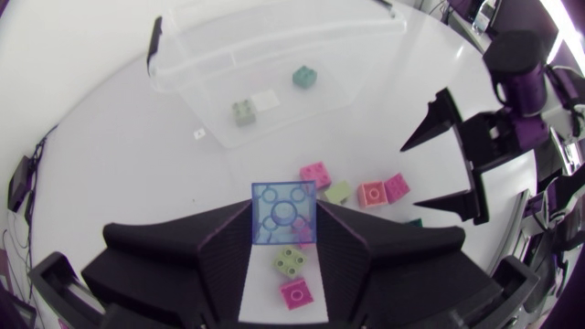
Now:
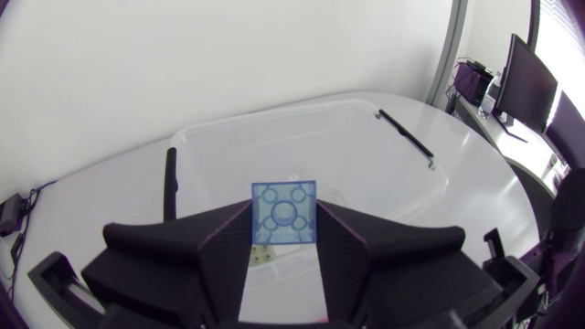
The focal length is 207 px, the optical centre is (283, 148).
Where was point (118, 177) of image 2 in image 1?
[115, 90]
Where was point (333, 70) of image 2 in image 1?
out of view
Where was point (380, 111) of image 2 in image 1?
out of view
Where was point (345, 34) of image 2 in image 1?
out of view
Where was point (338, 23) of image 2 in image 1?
out of view
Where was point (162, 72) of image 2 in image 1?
out of view
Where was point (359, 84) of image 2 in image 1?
out of view
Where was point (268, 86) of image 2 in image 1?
out of view
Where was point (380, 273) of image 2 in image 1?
on the gripper
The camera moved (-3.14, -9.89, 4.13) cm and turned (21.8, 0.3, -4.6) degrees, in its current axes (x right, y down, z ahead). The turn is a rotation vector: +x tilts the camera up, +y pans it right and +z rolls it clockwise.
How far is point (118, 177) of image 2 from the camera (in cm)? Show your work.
In image 1: (115, 90)
Lens distortion: too large to triangulate
Depth by eye ≈ 37.8 cm
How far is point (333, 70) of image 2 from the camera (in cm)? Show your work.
In image 1: out of view, so can't triangulate
Depth by eye ≈ 66.1 cm
